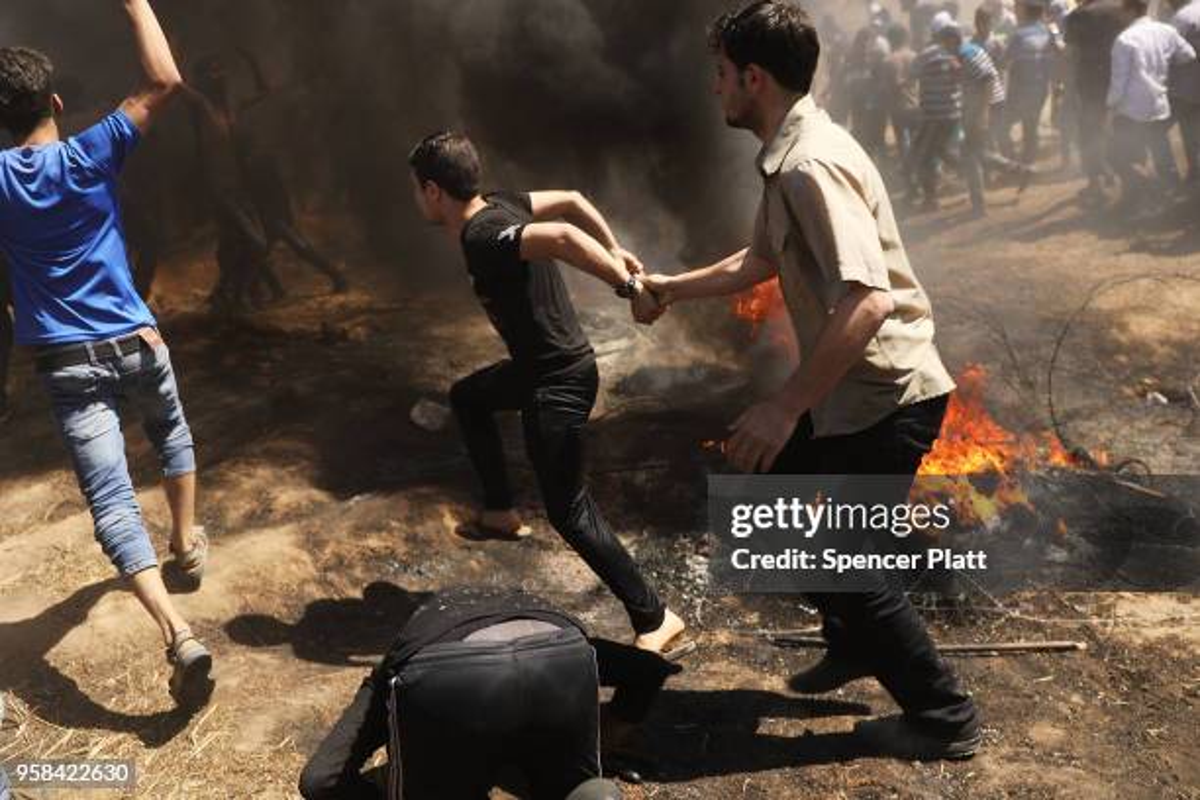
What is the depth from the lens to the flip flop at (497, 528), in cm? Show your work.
Edges: (455, 528), (530, 528)
True size across the line of sight ≈ 37.1 cm
Size in the image = 530 - 455 = 75 px
Focal length ≈ 1020 px
Depth = focal length × true size / size in the image = 1020 × 37.1 / 75 = 504.6 cm
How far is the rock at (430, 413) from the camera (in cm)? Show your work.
Edges: (408, 415), (450, 415)
True size across the line of sight ≈ 26.2 cm
Size in the image = 450 - 408 = 42 px
Depth = focal length × true size / size in the image = 1020 × 26.2 / 42 = 636.3 cm
